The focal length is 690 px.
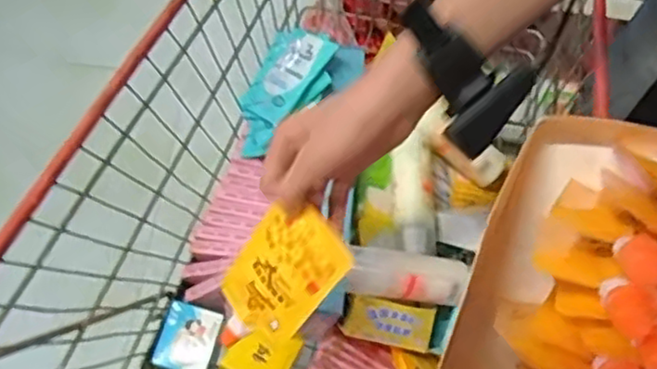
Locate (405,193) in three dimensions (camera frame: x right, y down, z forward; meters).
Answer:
(0.084, 0.010, 0.750)

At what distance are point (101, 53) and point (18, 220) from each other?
1811mm

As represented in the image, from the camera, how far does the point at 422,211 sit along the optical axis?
74.6 centimetres

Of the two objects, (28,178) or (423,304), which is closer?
(423,304)

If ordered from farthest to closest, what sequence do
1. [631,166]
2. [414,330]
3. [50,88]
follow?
[50,88]
[414,330]
[631,166]

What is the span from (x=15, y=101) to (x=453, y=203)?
156.4 centimetres

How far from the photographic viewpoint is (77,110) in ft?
7.014

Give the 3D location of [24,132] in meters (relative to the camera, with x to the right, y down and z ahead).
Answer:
(-0.886, -0.153, 2.011)

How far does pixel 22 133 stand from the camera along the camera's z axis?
6.580 feet

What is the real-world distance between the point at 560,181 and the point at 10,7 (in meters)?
1.846

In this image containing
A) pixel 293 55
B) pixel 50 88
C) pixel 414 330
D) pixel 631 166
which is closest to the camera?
pixel 631 166

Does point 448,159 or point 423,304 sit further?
point 448,159

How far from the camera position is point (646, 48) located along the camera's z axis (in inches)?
21.56

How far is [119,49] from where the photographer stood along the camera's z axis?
2206 mm

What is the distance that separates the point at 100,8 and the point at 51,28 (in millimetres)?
172

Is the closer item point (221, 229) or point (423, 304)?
point (423, 304)

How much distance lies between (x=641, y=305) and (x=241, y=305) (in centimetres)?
33.4

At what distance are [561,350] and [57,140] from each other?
205.5 centimetres

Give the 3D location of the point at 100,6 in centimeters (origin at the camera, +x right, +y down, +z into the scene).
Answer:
(-68.3, -53.6, 206.9)

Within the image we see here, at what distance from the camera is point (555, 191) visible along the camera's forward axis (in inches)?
13.94

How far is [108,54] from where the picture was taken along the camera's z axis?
2166 mm

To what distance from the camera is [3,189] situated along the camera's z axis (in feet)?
6.665

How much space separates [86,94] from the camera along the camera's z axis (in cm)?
214.9
